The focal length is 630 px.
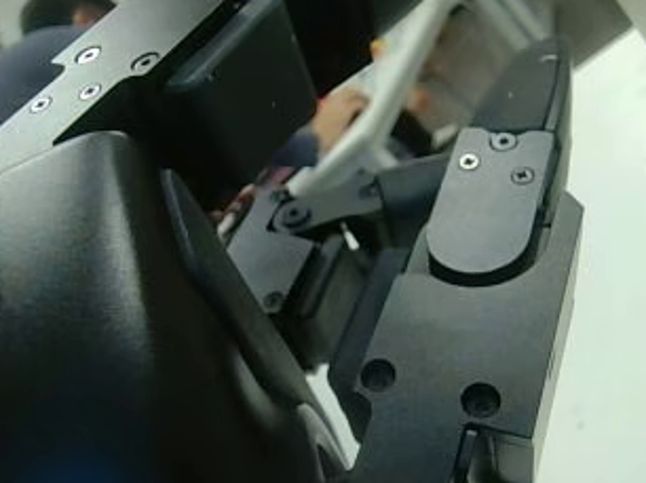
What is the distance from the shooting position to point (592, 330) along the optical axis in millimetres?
358

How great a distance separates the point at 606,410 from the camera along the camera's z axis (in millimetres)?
309

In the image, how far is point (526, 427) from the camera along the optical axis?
0.059 metres

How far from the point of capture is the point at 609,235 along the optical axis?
41.4 cm

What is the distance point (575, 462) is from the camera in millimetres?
299

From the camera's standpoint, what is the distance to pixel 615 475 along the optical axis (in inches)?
10.94
